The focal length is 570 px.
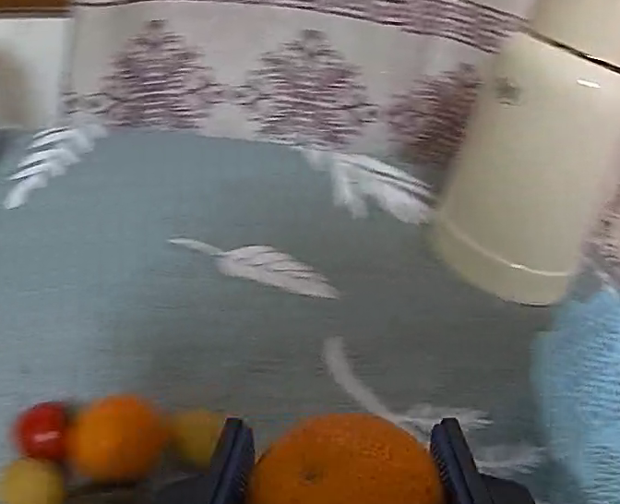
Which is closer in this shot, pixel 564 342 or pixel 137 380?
pixel 137 380

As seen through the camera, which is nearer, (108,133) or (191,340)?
(191,340)

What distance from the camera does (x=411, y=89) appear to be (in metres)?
0.588

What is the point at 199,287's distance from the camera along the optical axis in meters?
0.332

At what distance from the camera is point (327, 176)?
0.491 m

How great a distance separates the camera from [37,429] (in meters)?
0.203

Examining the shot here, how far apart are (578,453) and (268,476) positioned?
0.240 meters

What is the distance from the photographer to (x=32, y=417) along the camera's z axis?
0.206 m

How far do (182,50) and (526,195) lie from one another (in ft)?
1.175

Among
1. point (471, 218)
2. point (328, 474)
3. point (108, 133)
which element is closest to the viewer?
point (328, 474)

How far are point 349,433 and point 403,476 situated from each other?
0.013 m

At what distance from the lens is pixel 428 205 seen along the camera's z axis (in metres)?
0.496

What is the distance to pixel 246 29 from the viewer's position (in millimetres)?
532

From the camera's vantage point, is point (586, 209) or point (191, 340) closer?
point (191, 340)

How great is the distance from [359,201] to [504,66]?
17.1 cm

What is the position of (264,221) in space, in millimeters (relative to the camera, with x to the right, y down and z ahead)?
(-33, -22, 410)

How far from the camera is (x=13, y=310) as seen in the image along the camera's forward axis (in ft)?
0.930

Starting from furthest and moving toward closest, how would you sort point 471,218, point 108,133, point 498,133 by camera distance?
point 108,133, point 471,218, point 498,133

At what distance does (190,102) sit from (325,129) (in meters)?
0.142

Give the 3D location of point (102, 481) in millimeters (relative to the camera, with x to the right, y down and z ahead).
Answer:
(-81, 87, 197)

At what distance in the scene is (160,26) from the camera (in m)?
0.510

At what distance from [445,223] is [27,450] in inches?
12.84

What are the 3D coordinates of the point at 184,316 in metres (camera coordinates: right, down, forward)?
(-0.069, 0.035, 0.307)
